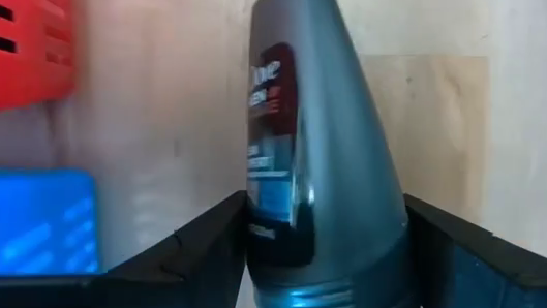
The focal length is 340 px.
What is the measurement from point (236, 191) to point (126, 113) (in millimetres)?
44

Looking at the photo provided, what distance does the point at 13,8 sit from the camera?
79 mm

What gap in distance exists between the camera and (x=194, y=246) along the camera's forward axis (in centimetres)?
7.0

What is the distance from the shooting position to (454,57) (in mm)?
103

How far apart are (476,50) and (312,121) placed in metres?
0.066

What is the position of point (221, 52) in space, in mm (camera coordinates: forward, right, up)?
(107, -16, 33)

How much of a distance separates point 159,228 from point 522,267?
4.03 inches

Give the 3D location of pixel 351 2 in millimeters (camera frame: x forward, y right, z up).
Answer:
(103, 24, 48)

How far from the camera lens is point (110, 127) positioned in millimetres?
113

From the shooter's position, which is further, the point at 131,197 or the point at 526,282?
the point at 131,197

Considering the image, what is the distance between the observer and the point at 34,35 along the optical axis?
88 mm

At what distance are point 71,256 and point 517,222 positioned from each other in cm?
14.1

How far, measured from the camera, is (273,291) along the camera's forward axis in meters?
0.081

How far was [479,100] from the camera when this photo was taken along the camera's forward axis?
0.104 m

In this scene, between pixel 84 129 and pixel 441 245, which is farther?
pixel 84 129

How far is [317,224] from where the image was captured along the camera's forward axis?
7.6 centimetres
